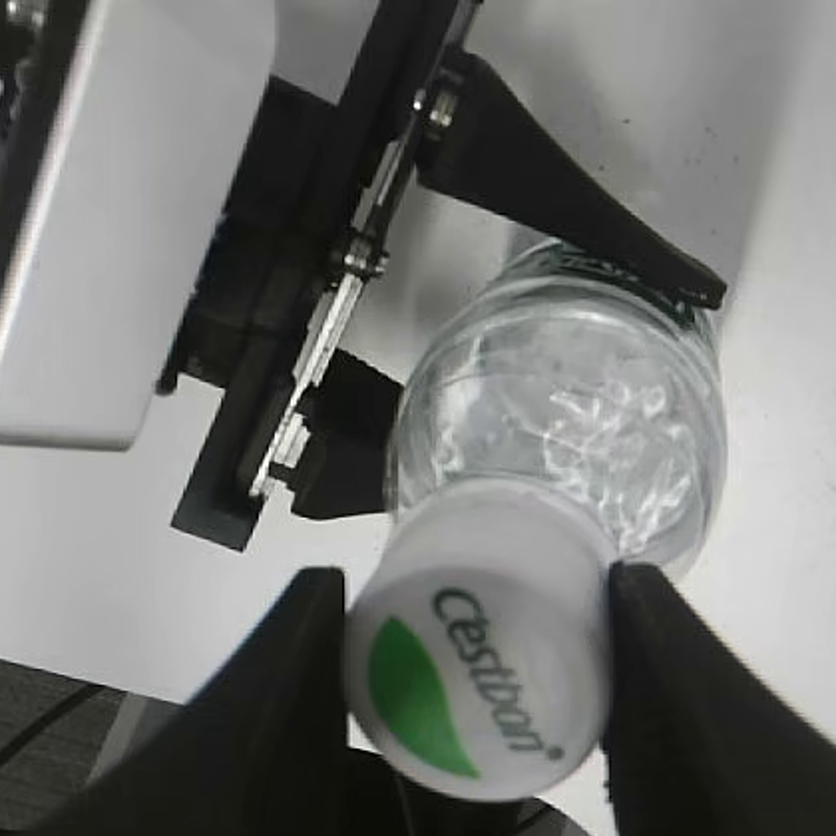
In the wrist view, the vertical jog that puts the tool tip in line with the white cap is 1.3 cm up.
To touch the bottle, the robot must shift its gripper 1.2 cm right, 1.3 cm up and 3.3 cm forward.
